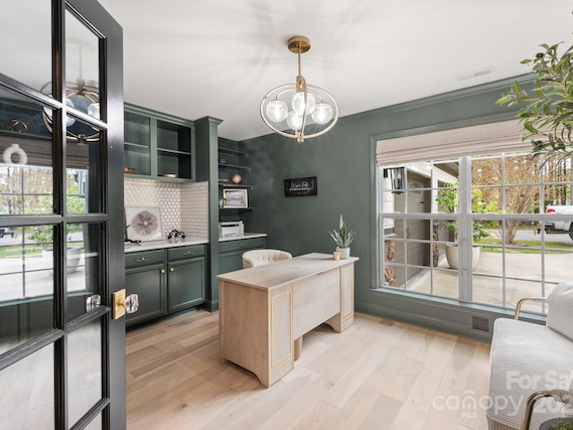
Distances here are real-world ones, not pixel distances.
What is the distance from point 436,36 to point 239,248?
3.29 meters

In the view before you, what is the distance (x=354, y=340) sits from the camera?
2.81 m

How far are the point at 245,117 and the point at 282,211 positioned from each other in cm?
144

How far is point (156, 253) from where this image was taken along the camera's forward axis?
321 cm

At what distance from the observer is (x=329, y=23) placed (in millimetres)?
1848

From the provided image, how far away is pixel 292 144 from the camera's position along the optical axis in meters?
4.15

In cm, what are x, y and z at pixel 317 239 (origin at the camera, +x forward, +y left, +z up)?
(392, -43, -33)

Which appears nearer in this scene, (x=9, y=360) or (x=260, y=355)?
(x=9, y=360)

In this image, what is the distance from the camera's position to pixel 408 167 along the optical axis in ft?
11.1

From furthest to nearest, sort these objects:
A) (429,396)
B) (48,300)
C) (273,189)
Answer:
1. (273,189)
2. (429,396)
3. (48,300)

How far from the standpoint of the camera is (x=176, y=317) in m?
3.48

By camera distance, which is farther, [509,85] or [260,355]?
[509,85]

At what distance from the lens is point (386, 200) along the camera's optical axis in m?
3.49

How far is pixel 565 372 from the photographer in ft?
4.96

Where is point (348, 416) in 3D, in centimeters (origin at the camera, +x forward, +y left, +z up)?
(181, -39, -127)

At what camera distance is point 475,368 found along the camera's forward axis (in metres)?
2.30

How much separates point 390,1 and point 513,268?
262 centimetres

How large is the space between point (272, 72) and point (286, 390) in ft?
8.36

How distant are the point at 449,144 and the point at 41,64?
3.16 m

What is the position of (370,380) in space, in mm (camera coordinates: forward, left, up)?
(2176, -634, -1251)

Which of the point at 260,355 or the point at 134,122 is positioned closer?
the point at 260,355

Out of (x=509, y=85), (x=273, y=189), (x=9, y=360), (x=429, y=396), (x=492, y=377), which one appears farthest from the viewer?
(x=273, y=189)

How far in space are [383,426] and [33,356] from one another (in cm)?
182
